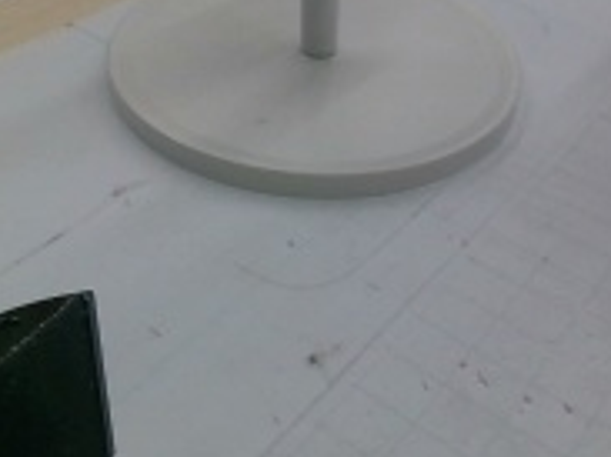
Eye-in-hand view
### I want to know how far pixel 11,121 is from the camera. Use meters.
0.348 m

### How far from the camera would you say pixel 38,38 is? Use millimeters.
403 mm

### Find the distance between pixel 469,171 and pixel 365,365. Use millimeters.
122 mm

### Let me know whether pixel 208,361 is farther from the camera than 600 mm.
no

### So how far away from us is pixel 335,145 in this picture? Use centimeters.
32.2 cm

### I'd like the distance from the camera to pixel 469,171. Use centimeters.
33.0 cm

